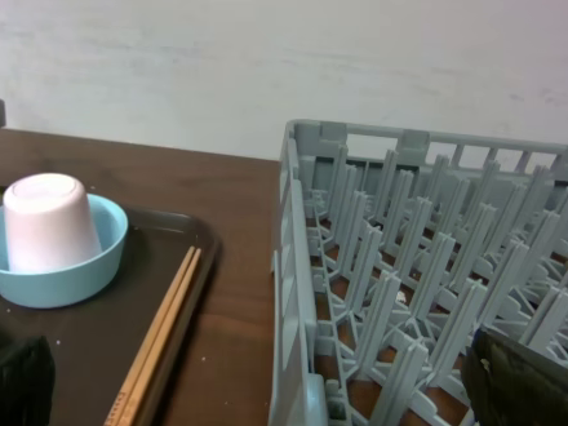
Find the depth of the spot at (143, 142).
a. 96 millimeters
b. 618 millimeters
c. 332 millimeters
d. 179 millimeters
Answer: b
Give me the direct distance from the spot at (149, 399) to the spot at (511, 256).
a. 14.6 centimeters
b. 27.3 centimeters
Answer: b
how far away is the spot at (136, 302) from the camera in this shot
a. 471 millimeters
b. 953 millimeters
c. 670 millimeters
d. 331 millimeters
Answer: d
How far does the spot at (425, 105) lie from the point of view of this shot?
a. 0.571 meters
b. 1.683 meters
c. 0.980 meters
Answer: a
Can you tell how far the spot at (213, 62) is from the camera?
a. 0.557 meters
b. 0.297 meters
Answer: a
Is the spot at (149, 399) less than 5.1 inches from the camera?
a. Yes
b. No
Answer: b
